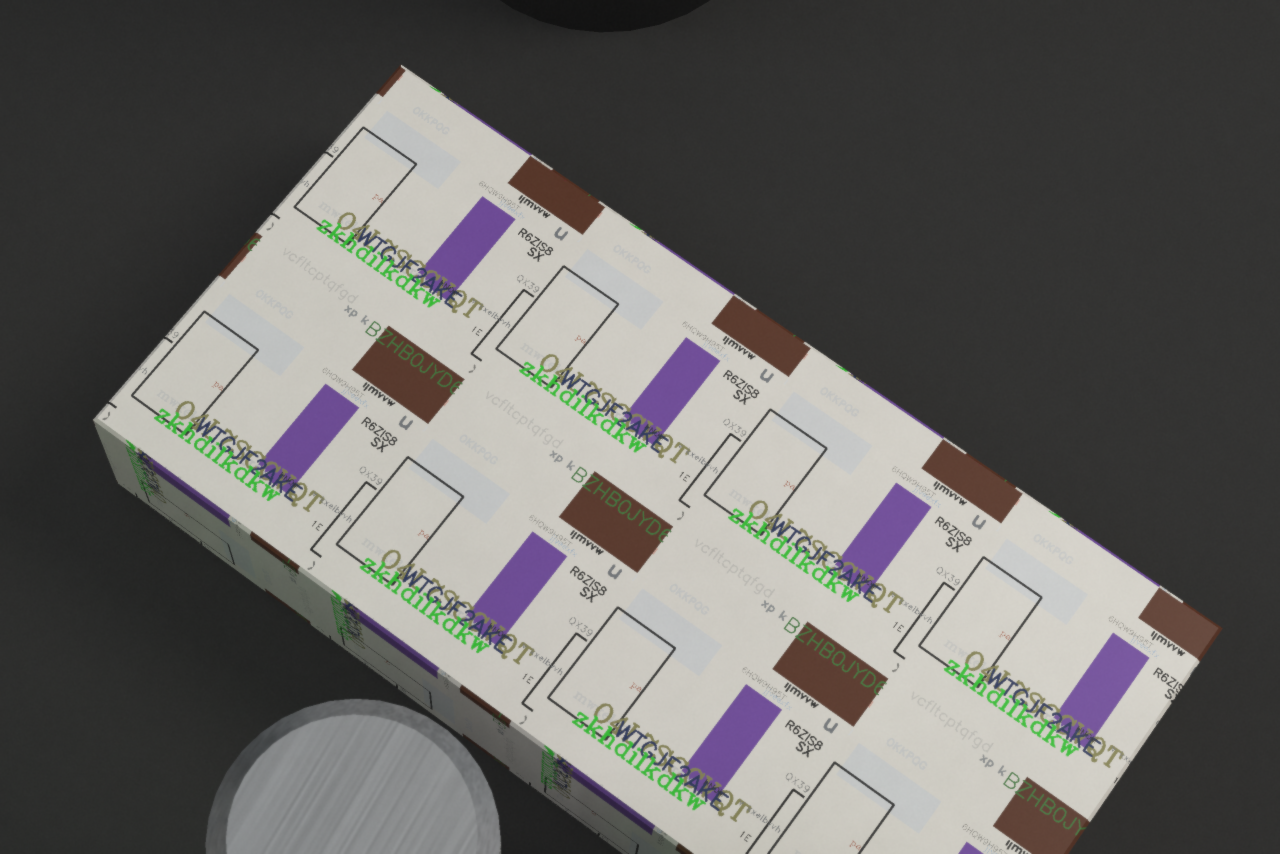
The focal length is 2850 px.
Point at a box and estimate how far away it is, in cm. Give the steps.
Pixel: (635, 521)
Opposite edges: (228, 264), (1073, 844)
Size in the image = √((1073 − 228)² + (844 − 264)²) = 1025 px
Physical size ≈ 22.7 cm
Depth = focal length × physical size ÷ size in the image = 2850 × 22.7 ÷ 1025 = 63.1 cm
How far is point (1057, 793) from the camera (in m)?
0.61
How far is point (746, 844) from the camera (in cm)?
60.4
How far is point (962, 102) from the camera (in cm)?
71.7
